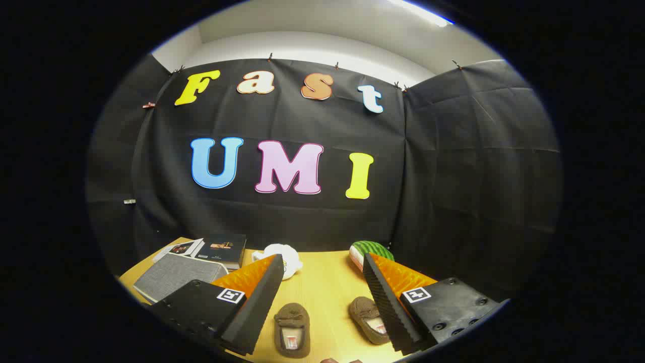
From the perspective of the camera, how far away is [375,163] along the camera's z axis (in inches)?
40.62

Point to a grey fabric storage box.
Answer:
[176,275]

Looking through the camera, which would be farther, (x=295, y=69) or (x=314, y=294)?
(x=295, y=69)

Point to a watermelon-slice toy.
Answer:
[371, 250]

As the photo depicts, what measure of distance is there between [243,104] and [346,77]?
29.04 inches

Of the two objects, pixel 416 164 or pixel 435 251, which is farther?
pixel 416 164

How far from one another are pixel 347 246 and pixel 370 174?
1.844 feet

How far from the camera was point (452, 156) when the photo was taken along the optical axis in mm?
762

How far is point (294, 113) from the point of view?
849 mm

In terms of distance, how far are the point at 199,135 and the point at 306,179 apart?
723 millimetres

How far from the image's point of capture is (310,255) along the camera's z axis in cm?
75.8

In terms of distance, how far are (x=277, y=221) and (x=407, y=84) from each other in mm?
1694

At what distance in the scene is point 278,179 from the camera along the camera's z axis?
86.4cm

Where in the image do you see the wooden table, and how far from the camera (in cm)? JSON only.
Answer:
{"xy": [322, 282], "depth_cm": 52.0}

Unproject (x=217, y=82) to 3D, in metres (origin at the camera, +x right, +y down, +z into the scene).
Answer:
(-0.714, -0.786, 0.671)

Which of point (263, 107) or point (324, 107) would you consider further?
point (324, 107)

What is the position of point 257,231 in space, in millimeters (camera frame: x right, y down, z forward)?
(-396, 283, 852)

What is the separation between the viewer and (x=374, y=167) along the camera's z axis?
1.033m

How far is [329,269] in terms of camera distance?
0.622 m

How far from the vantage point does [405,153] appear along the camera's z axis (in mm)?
1100
